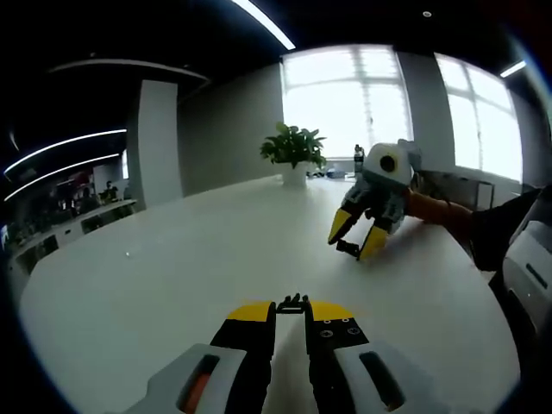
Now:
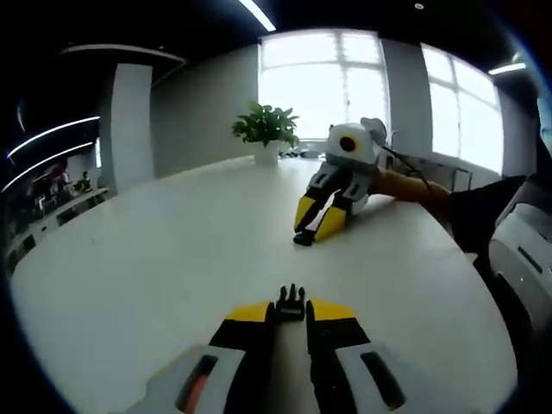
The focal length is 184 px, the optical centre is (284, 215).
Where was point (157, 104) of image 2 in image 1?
[184, 121]
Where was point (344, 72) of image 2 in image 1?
[365, 88]
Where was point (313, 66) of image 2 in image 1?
[335, 84]
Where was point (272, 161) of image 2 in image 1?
[301, 181]
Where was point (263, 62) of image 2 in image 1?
[286, 81]
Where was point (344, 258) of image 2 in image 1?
[370, 275]
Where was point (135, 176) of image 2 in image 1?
[163, 191]
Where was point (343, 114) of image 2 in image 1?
[366, 132]
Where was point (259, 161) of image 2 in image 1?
[287, 181]
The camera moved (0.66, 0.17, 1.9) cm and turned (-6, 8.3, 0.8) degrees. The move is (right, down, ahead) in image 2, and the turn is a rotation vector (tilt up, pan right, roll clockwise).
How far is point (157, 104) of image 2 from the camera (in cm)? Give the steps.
Match in image 1: (184, 121)
Lens distortion: too large to triangulate
Estimated depth ~ 259.3 cm
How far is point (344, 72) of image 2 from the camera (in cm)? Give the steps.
Match in image 1: (365, 88)
Lens distortion: too large to triangulate
Estimated depth ~ 190.9 cm
